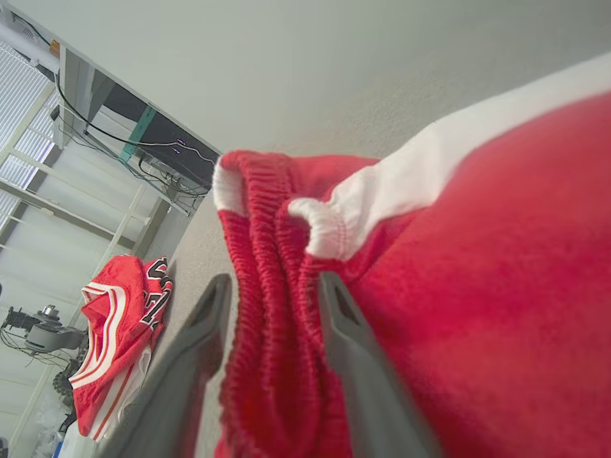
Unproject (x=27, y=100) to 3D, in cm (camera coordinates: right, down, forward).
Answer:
(-200.5, -94.2, 209.1)

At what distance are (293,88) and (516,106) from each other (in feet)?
1.970

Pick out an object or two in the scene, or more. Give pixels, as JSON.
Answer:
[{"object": "garment", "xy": [501, 285]}]

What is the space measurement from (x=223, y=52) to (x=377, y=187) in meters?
0.633

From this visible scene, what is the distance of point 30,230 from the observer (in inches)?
82.60

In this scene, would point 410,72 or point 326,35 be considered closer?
point 410,72

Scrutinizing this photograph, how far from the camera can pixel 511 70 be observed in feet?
0.552

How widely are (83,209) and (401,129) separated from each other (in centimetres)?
277.8

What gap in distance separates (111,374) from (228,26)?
24.02 inches

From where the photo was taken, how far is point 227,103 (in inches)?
31.12

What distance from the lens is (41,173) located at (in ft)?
7.053

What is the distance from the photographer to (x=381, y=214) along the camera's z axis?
0.495 ft

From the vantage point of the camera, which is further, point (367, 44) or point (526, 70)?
point (367, 44)

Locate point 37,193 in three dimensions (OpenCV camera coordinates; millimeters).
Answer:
(-1983, -277, 2131)

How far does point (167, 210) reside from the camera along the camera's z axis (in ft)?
8.658

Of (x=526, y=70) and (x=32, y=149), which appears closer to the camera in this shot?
(x=526, y=70)

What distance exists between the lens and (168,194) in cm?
194.9

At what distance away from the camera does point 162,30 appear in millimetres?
640
